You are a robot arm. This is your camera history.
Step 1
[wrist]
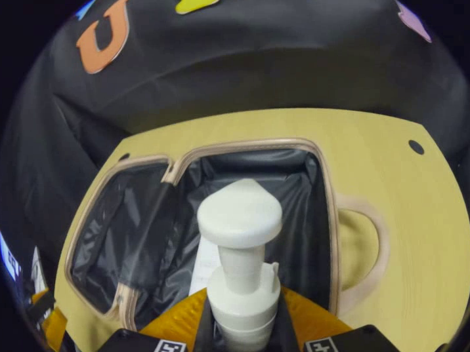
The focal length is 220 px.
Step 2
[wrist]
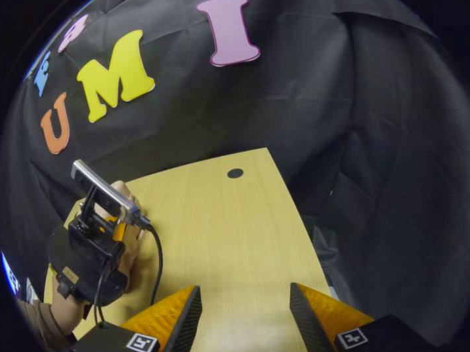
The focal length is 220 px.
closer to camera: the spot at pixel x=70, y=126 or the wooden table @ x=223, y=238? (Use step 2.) The wooden table @ x=223, y=238
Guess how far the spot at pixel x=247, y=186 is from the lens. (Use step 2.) 68.3 cm
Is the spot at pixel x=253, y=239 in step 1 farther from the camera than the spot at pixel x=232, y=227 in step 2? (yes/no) No
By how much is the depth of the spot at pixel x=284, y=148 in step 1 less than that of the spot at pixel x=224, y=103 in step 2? 42.8 cm
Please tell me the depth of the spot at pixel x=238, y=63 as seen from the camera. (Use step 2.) 68.2 cm
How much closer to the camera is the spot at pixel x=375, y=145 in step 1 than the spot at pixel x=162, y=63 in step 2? 25.1 cm
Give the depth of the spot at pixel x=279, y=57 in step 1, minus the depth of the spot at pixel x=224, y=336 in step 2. 20.1 cm
